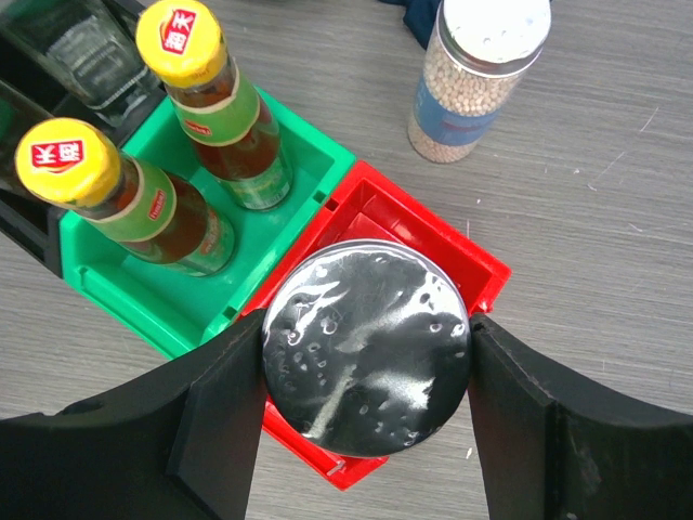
### Camera distance of the spot at <591, 398>, in mm? Number only.
77

### Give me the difference in range between the spot at <10, 109> and the white-capped jar at <479, 76>, the first being farther. Report lengths in mm. Number only.
37

### Find the distance between the spot at <49, 85> and the camera. Report lengths in mm. Number only.
364

### Which is farther from the spot the photo was taken from, the spot at <230, 179> or the spot at <89, 402>?
spot at <230, 179>

